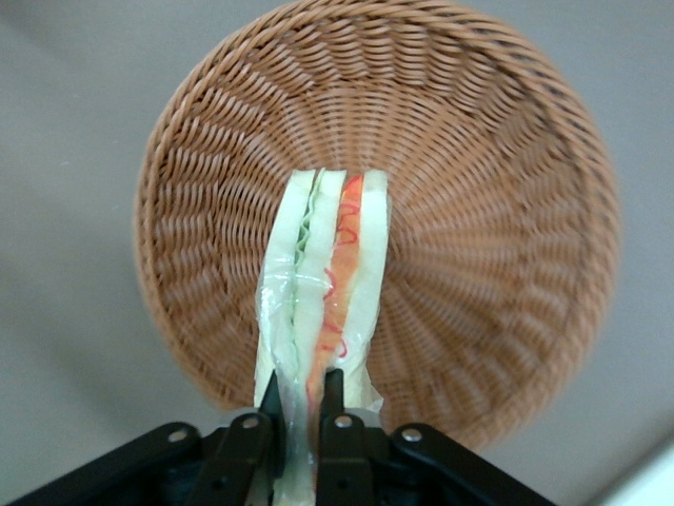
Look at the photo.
Where in the image do you see a sandwich, and how far from the camera (in inches)?

[324, 273], 6 inches

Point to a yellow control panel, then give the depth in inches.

I can't see the yellow control panel here.

Determine whether the spot at [270, 285] is positioned farther from the camera than the spot at [448, 124]. Write 1 for yes and 0 for no.

0

What depth does the camera see the basket at pixel [507, 199] at, in inches? A rough figure will do.

10 inches.

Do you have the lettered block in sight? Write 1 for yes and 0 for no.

0

